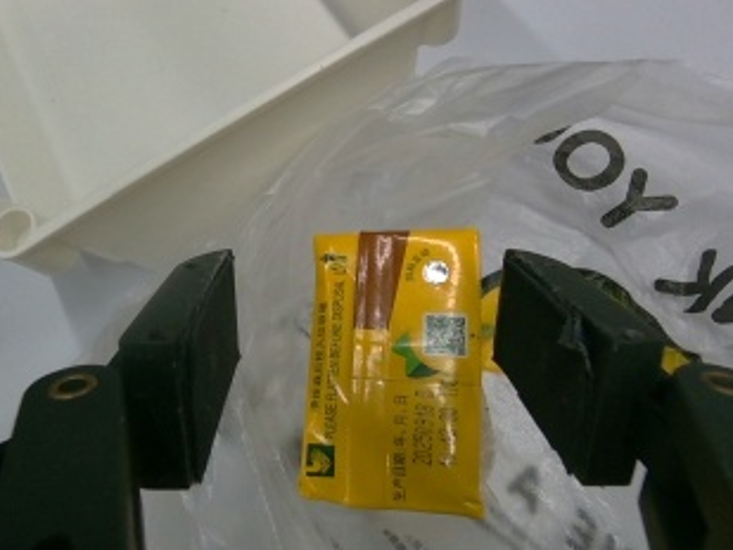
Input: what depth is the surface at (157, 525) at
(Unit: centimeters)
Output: 20.9 cm, roughly.
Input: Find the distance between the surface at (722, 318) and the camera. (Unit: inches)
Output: Roughly 8.2 in from the viewpoint.
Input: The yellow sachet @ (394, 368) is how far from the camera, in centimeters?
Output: Depth: 11.6 cm.
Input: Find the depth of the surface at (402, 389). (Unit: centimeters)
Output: Estimated at 11.4 cm.
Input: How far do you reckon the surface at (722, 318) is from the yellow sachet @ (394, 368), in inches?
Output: About 6.3 in, straight-line.
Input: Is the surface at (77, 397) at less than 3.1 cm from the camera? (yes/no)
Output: No
